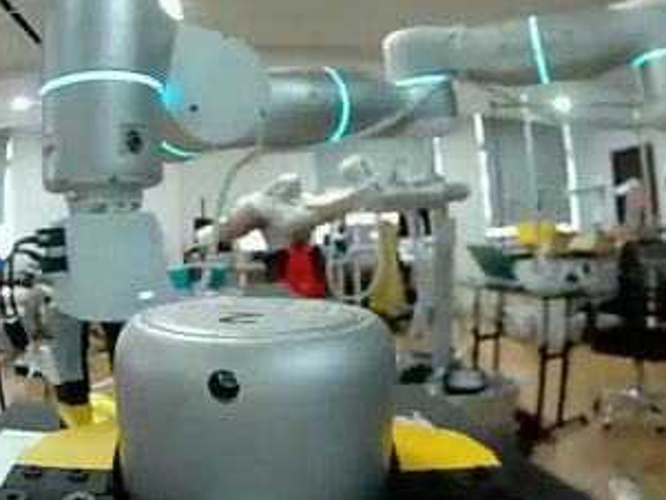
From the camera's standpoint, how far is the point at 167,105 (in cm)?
34.7

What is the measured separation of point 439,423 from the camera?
22.89 inches

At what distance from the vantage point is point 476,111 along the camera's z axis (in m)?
4.958

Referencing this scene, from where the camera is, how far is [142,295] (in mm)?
306

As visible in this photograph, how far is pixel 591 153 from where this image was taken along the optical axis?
192.43 inches

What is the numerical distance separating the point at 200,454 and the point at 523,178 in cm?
523.6

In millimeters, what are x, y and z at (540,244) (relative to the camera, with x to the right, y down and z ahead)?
(2126, -34, 4453)

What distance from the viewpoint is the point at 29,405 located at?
603mm

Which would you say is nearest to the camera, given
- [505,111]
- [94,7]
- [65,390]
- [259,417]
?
[259,417]

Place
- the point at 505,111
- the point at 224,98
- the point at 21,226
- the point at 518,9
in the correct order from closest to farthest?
the point at 224,98, the point at 518,9, the point at 21,226, the point at 505,111

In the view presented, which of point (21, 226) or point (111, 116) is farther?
point (21, 226)

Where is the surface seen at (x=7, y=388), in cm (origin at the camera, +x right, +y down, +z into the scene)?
(-218.1, 99.9, 255.2)

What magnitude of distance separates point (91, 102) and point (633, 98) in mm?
5725

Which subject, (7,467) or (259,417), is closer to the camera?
(259,417)

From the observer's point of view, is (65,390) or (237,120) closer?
(65,390)

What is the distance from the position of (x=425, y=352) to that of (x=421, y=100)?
1948 mm

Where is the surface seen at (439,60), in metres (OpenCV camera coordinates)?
(0.157, -0.264, 0.618)

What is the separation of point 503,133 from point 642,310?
327.1 cm

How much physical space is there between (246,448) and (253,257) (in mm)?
4689

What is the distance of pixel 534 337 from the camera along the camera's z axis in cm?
363.4

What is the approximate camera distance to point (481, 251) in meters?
2.490

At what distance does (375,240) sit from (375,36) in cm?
233.4

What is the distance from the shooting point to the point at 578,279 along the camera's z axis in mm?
2137
